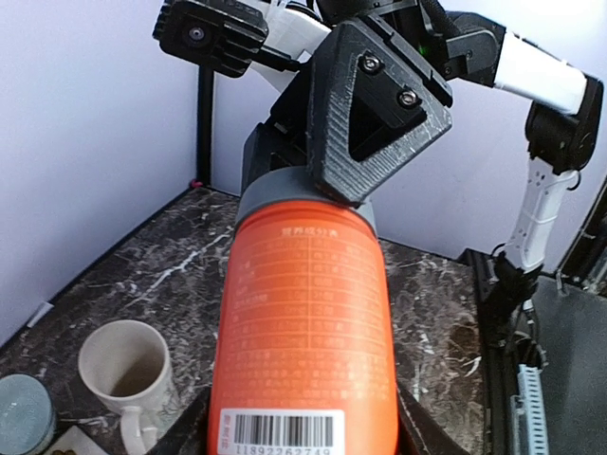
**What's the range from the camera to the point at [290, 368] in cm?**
6.5

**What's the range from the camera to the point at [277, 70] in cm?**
15.8

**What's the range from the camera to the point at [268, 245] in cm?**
8.5

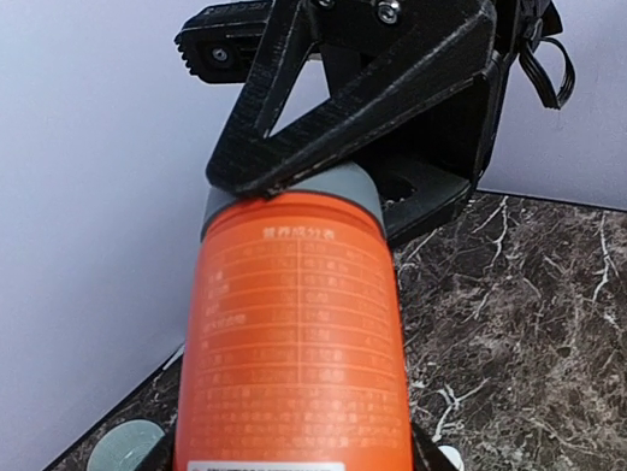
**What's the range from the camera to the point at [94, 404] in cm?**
50.7

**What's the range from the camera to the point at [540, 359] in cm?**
39.5

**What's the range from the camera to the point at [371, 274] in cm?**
9.5

